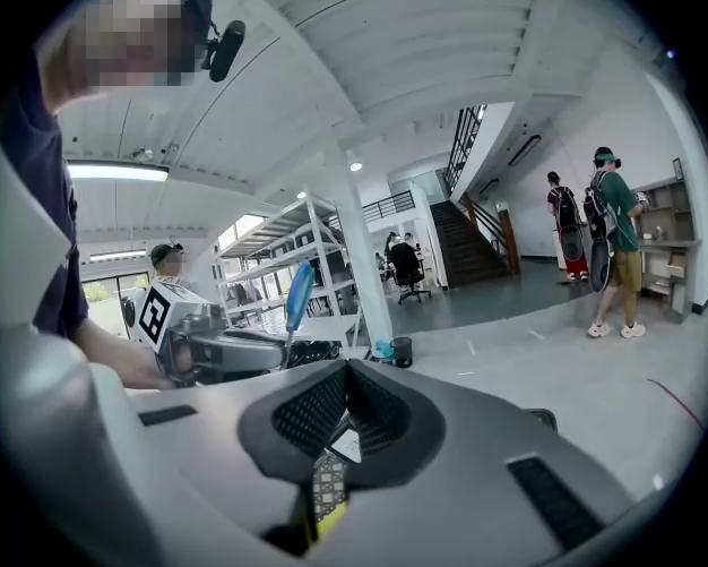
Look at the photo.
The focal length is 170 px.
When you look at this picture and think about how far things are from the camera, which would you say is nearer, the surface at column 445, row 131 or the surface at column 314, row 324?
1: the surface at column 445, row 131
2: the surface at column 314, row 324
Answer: 2
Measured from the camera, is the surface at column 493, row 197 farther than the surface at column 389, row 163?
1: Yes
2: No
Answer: 2
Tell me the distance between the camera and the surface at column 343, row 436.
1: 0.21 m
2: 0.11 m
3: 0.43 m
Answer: 3
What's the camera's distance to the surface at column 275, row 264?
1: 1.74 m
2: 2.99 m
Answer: 1
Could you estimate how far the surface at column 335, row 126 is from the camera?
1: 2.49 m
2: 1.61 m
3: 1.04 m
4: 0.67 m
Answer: 2
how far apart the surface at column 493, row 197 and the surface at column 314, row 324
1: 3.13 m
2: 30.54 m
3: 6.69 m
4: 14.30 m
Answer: 3
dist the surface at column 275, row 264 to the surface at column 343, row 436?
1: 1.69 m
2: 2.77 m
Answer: 1
